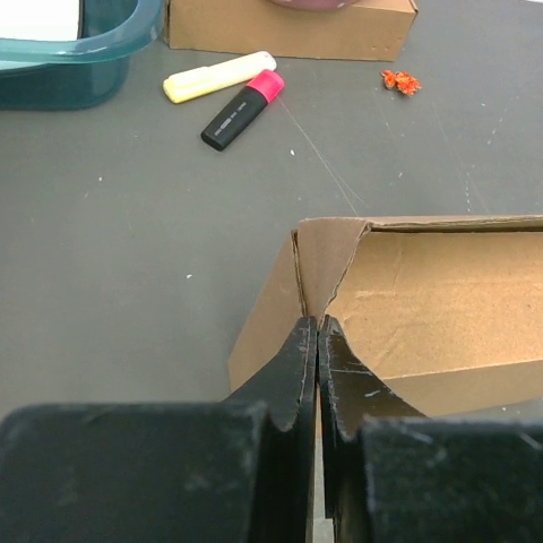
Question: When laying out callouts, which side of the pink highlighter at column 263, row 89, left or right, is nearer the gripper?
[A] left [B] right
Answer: B

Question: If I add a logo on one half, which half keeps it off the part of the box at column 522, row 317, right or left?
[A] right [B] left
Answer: B

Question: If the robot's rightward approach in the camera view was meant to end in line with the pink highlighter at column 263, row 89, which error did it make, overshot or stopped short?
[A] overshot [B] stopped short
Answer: A

